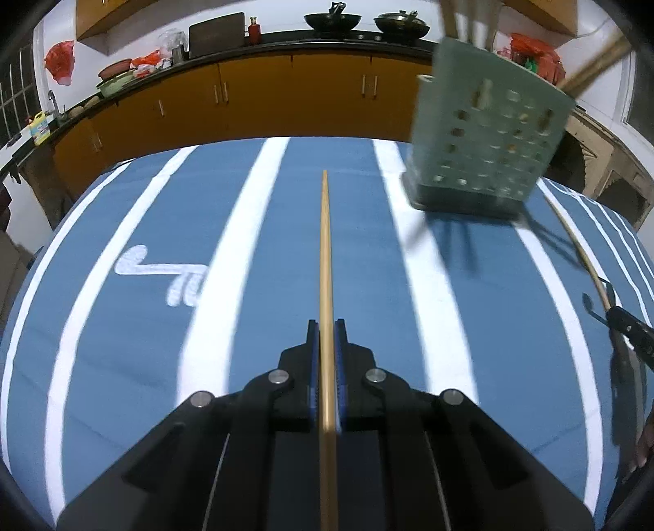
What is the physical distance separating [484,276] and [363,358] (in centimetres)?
12.5

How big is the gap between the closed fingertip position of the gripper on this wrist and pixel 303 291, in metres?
0.03

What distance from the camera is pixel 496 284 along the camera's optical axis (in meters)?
0.15

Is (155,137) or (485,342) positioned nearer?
(485,342)

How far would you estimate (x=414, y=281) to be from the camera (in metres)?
0.15

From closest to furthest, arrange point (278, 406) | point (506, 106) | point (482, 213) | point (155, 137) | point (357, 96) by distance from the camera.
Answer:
point (278, 406), point (506, 106), point (482, 213), point (357, 96), point (155, 137)

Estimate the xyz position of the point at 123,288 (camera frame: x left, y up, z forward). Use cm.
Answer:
(15.4, -1.7, 14.4)

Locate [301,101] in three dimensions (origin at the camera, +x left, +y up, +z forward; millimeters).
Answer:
(128, 848, 1085)

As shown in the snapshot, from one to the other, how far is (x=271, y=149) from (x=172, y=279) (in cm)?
19.0

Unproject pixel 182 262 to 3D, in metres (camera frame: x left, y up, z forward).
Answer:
(0.104, 0.003, 0.161)

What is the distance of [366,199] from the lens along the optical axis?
208 mm

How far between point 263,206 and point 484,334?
0.621 feet

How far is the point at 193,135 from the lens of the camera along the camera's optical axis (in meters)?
1.20

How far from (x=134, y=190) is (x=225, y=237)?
18.0 cm

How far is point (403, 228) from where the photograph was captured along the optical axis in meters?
0.19

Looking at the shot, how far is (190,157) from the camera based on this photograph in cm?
26.7

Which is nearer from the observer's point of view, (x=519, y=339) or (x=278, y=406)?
(x=278, y=406)

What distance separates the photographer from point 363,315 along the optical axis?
0.14m

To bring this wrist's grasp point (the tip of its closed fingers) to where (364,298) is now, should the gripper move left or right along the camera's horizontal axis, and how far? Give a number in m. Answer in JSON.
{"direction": "right", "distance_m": 0.023}

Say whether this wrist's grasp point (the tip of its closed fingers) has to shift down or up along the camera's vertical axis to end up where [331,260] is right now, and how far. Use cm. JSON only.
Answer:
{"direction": "up", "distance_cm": 3.8}

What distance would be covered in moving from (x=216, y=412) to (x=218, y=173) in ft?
0.78

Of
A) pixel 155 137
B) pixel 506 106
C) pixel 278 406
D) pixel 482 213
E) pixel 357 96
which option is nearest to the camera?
pixel 278 406

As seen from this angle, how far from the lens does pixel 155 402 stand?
0.10 meters

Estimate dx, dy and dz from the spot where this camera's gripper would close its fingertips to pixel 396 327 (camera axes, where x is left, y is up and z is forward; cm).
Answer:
(-4.0, 0.1, 0.4)

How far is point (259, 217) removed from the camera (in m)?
0.19

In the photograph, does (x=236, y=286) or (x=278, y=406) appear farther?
(x=236, y=286)

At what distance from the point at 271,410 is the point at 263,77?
4.497 feet
